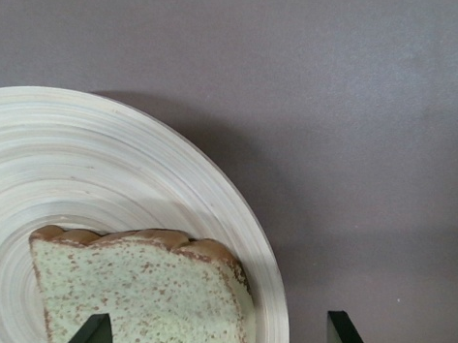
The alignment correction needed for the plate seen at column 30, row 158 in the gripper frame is 123 mm to the left and 67 mm up.
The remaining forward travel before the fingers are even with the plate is 80 mm.
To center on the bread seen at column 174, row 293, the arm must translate left.
